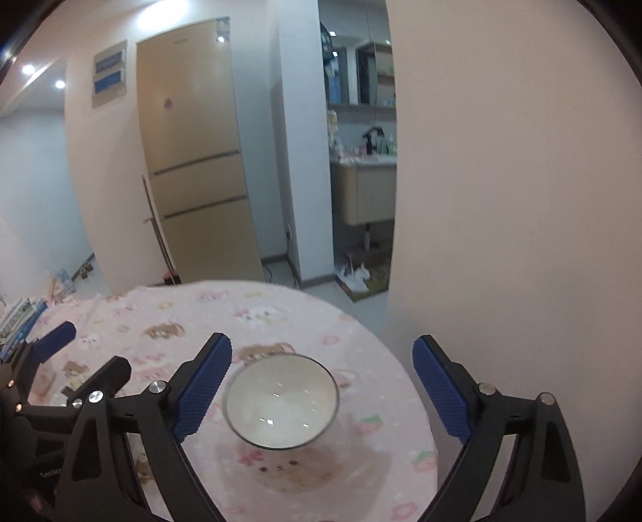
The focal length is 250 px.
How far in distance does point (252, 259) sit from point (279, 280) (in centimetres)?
45.7

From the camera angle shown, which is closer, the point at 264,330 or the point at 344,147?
the point at 264,330

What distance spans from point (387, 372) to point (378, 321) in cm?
114.2

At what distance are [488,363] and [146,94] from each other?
158.1 cm

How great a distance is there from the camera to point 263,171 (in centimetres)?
167.3

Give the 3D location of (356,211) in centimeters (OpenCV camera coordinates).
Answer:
(23.5, -36.7, 154.8)

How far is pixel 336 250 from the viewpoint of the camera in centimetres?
213.6

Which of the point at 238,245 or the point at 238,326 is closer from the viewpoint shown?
the point at 238,326

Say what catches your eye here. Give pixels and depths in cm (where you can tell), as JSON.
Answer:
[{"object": "pink-clothed worktop", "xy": [281, 321], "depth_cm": 40.8}, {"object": "white bowl", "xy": [281, 401]}]

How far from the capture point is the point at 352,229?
2.10 metres

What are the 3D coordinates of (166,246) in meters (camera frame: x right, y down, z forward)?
(-1.038, -0.145, 1.442)

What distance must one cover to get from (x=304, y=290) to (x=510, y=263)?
1.53 meters

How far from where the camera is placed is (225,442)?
22.0cm

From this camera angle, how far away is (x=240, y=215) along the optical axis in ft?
4.14

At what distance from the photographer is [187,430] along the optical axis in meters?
0.06

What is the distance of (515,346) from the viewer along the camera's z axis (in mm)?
233

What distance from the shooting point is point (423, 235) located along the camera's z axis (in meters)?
0.39

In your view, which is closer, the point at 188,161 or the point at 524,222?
the point at 524,222
